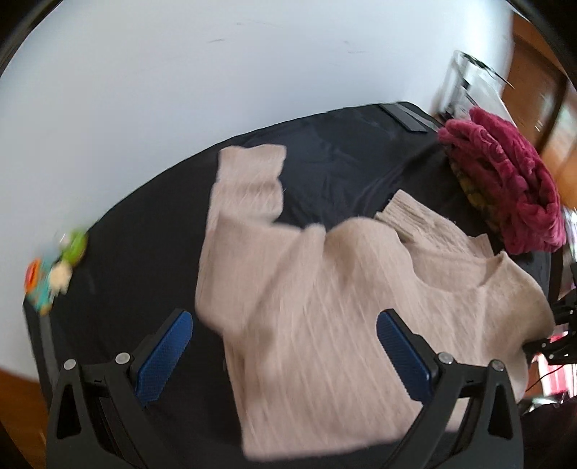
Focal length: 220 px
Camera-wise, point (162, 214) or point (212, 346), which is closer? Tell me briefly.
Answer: It looks like point (212, 346) is nearer.
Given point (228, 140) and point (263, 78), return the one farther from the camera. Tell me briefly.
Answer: Probably point (228, 140).
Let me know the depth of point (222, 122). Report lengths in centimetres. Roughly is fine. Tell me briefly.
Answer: 32 cm, roughly.
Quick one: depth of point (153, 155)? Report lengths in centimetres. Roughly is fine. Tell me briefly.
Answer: 29 cm from the camera.
